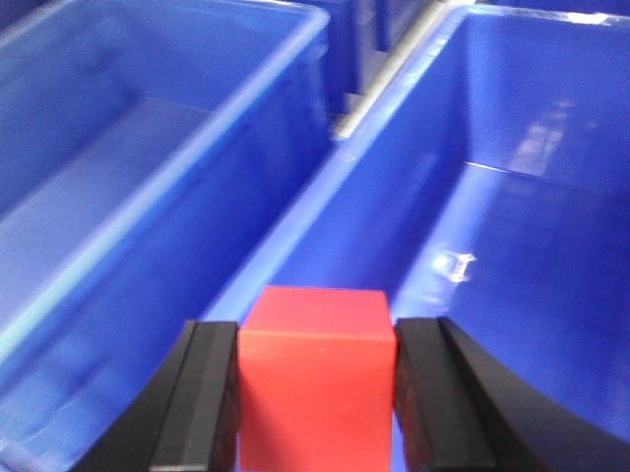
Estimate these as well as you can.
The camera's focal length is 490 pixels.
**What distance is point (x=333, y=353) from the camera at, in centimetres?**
10.3 cm

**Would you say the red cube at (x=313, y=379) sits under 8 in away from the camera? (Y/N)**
Y

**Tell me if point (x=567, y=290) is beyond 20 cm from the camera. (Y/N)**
Y

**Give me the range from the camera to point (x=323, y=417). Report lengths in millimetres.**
106 mm

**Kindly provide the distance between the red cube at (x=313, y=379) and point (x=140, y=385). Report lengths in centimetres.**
31.2 cm

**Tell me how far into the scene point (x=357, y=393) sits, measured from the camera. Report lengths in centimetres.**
10.5 cm

